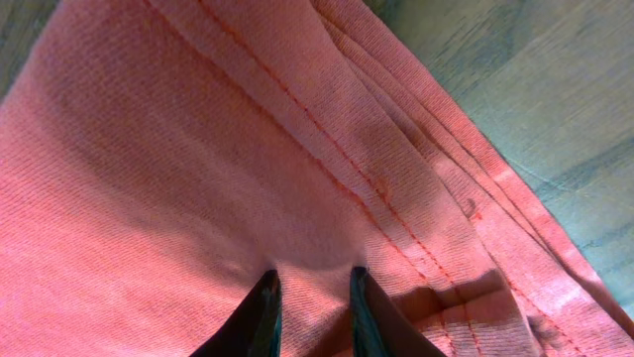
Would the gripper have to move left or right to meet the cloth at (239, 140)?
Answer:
Left.
